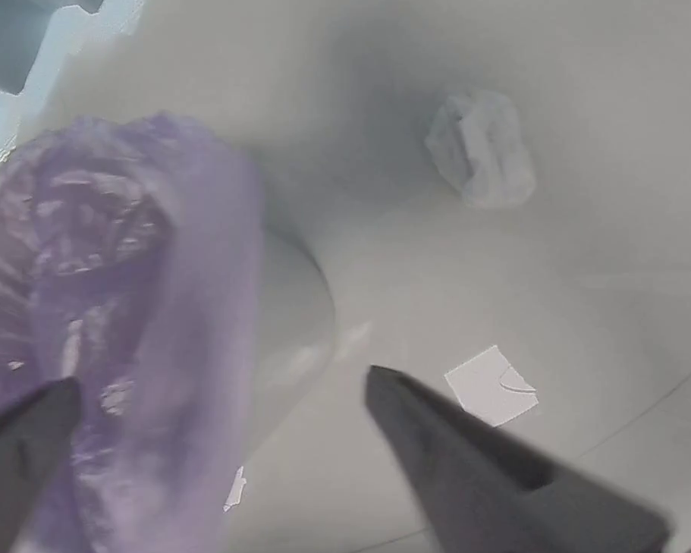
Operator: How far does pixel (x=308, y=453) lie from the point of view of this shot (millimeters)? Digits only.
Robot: 371
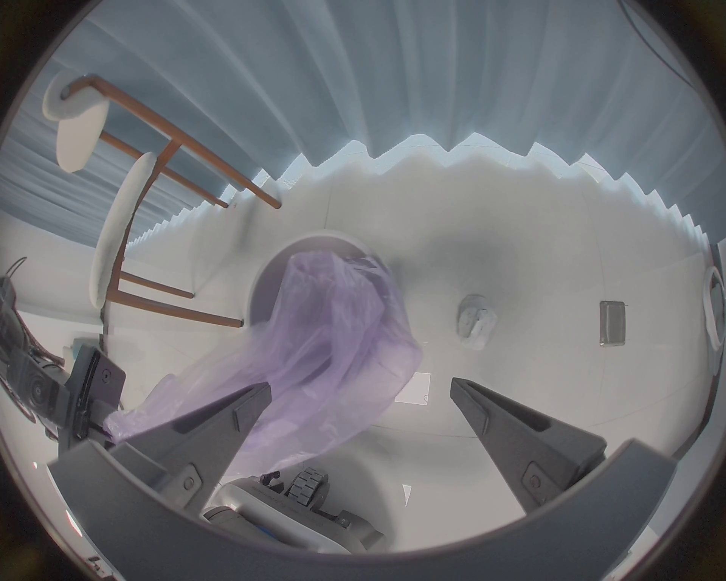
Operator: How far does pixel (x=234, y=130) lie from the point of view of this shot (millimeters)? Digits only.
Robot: 395
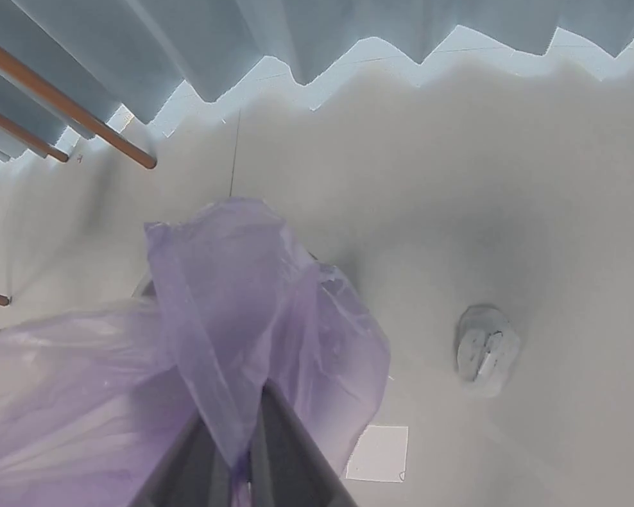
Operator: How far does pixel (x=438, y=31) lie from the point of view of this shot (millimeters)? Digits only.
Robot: 501
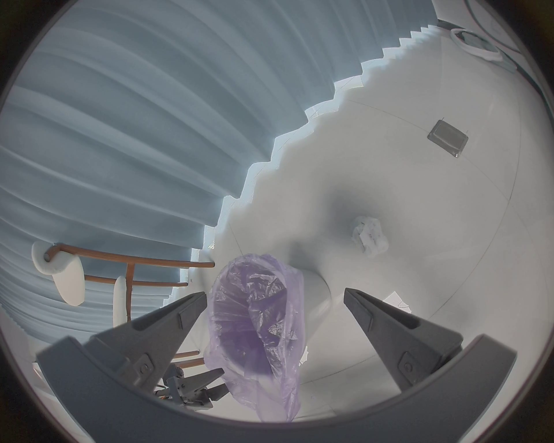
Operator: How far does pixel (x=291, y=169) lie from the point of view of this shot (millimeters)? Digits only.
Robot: 580
